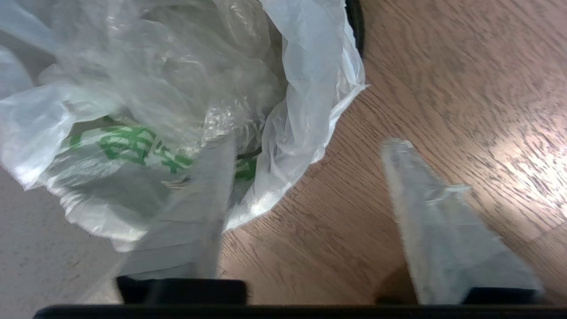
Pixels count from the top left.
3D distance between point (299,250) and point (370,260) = 132 mm.
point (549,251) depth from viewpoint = 423 mm.
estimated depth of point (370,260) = 513 mm.
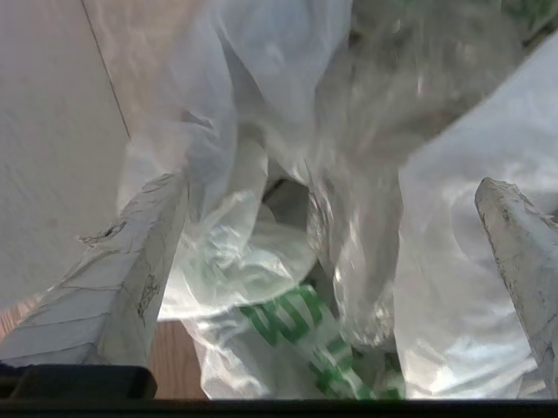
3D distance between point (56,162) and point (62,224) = 62 mm.
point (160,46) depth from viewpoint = 471 mm.
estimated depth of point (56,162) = 367 mm.
